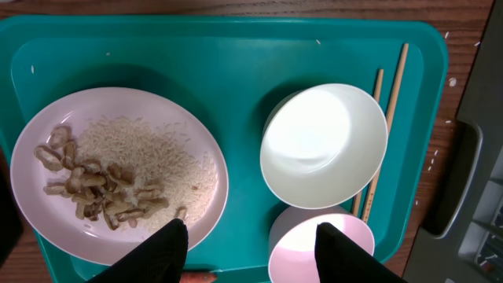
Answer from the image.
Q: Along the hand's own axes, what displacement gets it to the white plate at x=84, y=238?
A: left: 17.1 cm, then down: 12.9 cm, then forward: 11.7 cm
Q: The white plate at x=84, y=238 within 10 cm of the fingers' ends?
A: no
